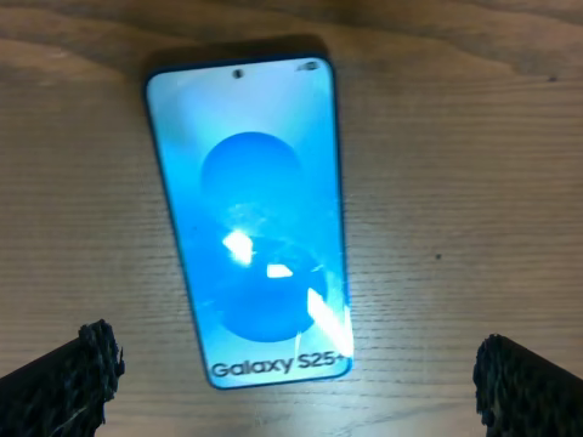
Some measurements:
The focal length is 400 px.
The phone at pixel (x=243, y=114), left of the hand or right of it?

left

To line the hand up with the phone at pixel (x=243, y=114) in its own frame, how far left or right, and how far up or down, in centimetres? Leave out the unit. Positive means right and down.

(-2.0, -4.1)

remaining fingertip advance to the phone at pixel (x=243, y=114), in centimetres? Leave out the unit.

8.7

